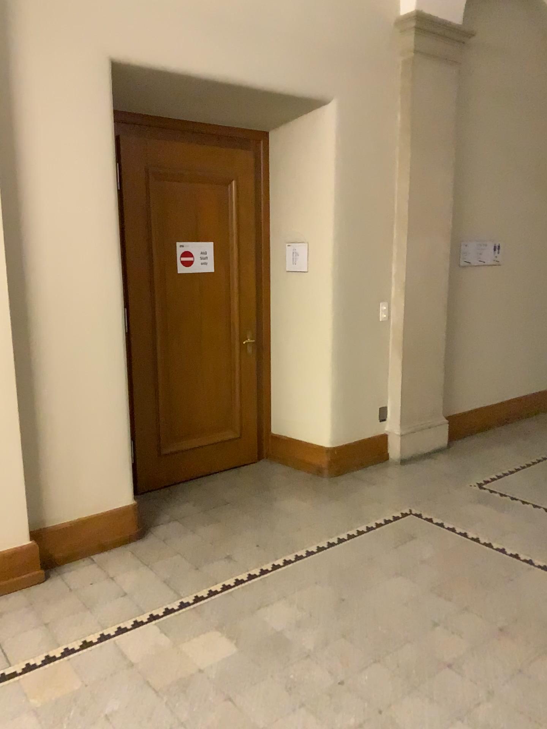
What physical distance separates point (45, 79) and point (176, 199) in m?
1.26

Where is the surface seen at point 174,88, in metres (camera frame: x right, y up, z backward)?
(-0.57, 1.54, -3.47)

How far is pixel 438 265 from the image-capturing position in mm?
4812

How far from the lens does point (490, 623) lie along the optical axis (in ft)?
8.88

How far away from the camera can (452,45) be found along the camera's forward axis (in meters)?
4.61

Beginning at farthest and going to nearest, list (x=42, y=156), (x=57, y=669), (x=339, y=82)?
(x=339, y=82) → (x=42, y=156) → (x=57, y=669)

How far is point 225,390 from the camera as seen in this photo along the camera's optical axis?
458 centimetres

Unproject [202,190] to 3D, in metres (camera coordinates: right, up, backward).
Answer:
(-0.49, 1.16, -4.21)

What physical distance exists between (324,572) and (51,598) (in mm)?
1373

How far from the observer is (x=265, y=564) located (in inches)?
128

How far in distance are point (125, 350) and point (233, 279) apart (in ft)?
3.82

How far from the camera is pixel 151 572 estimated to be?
125 inches

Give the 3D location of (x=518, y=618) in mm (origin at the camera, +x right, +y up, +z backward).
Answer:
(1120, -1190, -2746)

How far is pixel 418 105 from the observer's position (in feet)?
14.6

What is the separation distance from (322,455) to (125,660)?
7.50 ft

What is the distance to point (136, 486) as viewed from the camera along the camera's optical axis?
4.16 m

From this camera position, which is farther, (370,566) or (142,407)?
(142,407)

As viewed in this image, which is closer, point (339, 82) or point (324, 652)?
point (324, 652)

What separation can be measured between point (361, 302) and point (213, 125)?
1.65 m

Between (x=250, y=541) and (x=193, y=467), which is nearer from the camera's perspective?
(x=250, y=541)

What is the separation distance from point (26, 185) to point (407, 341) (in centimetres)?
293

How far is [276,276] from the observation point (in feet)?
15.2

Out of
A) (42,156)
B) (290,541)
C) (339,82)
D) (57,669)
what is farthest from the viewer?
(339,82)
